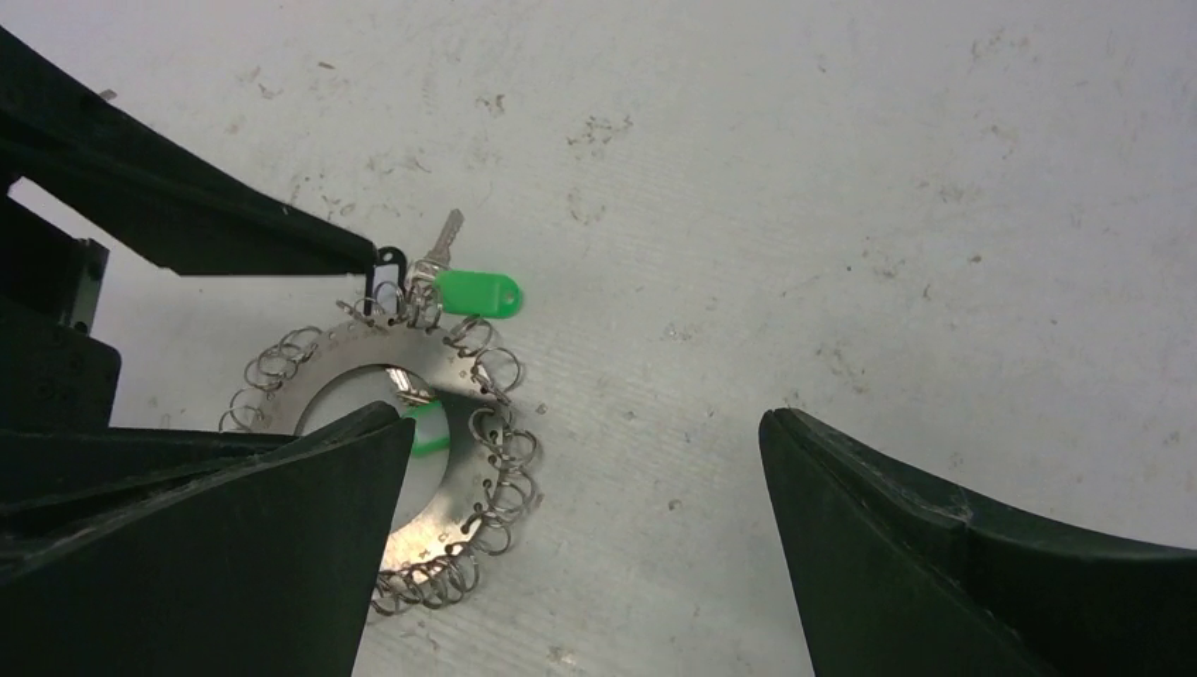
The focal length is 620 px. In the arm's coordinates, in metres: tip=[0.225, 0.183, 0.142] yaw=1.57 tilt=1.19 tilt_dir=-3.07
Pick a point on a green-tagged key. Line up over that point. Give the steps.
Green-tagged key: pixel (484, 295)
Spot straight below the gripper: (637, 471)
Gap right in the picture ≈ -0.077 m
Gap up in the picture ≈ 0.091 m
Picture right, in the arm's axes = (cos(yaw), sin(yaw)) = (cos(1.57), sin(1.57)) = (0.001, 1.000)
Picture up, in the arm's axes = (-sin(yaw), cos(yaw)) = (-1.000, 0.001)
Move = gap right · picture right + gap up · picture up = -0.077 · (0.001, 1.000) + 0.091 · (-1.000, 0.001) = (-0.091, -0.077) m
Target = tip + move = (0.225, 0.183) + (-0.091, -0.077) = (0.134, 0.106) m
Length of the move = √((-0.091)² + (-0.077)²) = 0.119 m
Lined up to begin with (within 0.02 m)? 0.119 ≥ 0.02, so no
